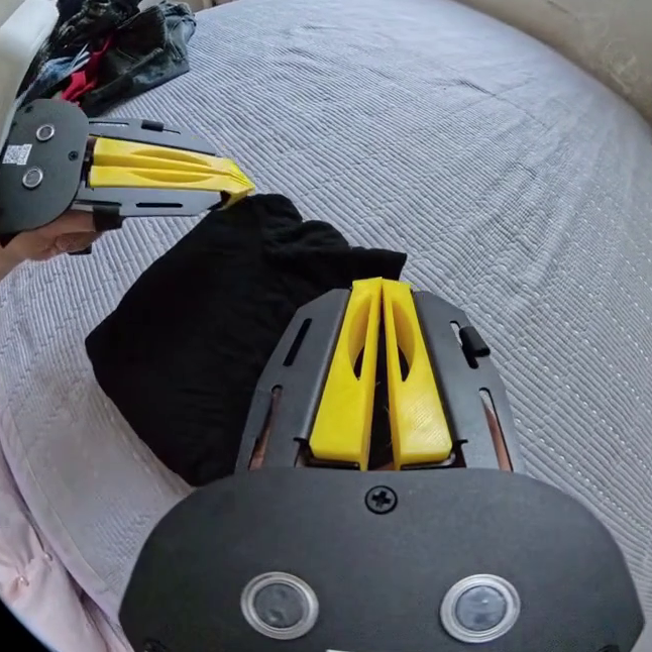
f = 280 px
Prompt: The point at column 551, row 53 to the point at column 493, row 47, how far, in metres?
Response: approximately 0.552 metres

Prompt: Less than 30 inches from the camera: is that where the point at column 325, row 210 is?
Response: yes

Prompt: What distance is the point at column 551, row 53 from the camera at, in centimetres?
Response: approximately 57.2 centimetres

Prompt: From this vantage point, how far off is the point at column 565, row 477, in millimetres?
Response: approximately 204 millimetres

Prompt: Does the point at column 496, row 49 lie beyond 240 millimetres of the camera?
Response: yes

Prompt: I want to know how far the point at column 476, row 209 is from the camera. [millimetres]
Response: approximately 298 millimetres

